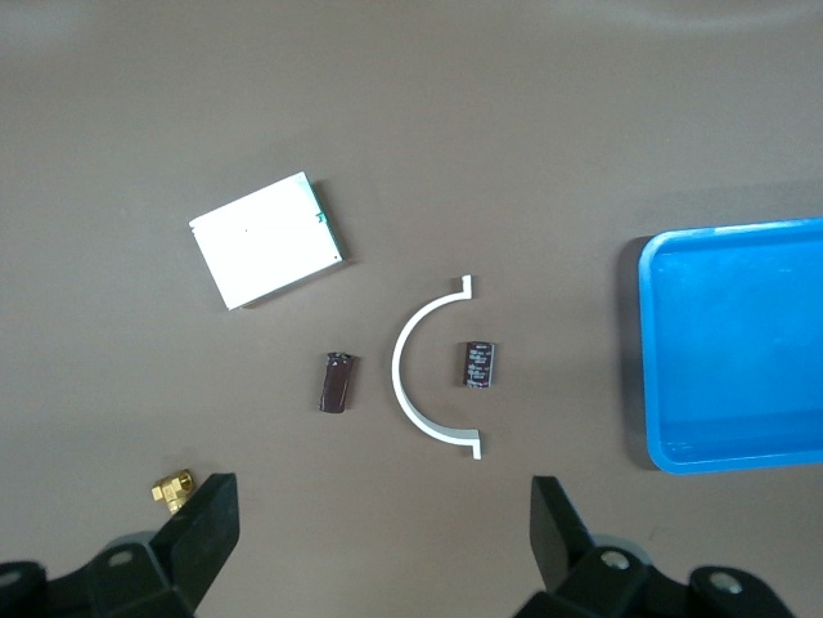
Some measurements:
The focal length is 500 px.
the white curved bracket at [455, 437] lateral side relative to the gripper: right
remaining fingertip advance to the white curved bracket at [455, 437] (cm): 37.3
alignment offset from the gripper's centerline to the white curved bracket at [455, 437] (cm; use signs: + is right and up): [5.4, -10.5]
